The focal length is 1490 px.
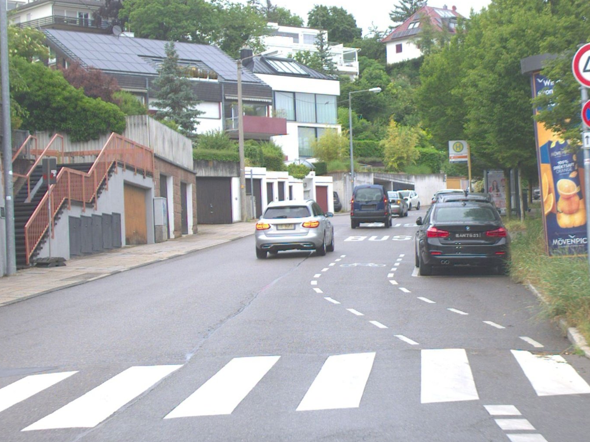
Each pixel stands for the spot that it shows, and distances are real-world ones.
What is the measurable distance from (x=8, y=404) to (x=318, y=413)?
9.60ft

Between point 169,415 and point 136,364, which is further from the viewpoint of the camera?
point 136,364

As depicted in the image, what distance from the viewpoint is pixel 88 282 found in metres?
31.0

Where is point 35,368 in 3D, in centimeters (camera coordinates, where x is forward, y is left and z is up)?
(1603, 279, -158)

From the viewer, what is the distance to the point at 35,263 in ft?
119

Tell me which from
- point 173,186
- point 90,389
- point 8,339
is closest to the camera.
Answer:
point 90,389

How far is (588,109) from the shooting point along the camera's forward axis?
22.5 meters

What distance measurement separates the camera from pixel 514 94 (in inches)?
1204

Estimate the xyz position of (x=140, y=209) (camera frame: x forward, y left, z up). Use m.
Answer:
(48.68, 5.05, 0.38)

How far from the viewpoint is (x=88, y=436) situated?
1098cm

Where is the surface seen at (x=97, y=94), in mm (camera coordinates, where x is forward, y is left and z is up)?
(52235, 6909, 4418)

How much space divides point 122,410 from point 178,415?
0.64 metres

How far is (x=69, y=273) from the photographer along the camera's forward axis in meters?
33.7

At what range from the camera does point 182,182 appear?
5574 centimetres

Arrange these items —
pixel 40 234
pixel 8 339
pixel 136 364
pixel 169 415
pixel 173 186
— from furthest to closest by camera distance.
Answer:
pixel 173 186, pixel 40 234, pixel 8 339, pixel 136 364, pixel 169 415

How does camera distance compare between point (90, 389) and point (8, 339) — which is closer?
point (90, 389)

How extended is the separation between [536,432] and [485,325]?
28.6 ft

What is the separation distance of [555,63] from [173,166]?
28.3 meters

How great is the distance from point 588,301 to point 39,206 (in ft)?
79.2

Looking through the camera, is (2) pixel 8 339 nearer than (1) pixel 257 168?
Yes

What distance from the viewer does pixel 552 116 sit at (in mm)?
26685

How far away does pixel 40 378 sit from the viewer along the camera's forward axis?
15020mm

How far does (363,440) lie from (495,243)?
1816 cm
